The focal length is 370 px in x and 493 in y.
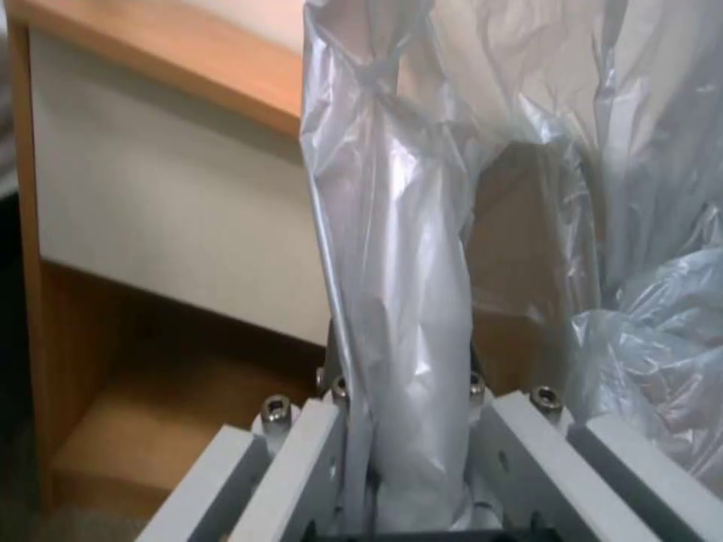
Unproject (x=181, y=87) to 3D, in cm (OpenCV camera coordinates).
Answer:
(-13.7, -10.6, 27.5)

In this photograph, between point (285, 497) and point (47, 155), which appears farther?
point (47, 155)

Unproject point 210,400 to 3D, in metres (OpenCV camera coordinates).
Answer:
(-0.232, 0.143, 0.557)

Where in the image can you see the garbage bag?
(392, 263)

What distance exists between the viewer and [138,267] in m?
0.343

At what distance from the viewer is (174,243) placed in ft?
1.107

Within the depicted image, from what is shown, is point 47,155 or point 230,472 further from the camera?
point 47,155

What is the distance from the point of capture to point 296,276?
35.9cm

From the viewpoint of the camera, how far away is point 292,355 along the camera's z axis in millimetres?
682

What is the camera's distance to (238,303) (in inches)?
14.35

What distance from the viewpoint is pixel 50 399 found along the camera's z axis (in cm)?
39.8

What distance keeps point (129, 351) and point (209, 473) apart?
591 millimetres

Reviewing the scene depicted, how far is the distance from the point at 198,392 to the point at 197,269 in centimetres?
27.0

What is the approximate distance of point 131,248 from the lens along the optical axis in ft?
1.102

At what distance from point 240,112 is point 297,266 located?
0.118m

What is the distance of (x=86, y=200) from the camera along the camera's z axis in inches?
12.49

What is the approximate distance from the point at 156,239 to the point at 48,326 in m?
0.150

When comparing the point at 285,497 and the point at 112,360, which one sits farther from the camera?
the point at 112,360
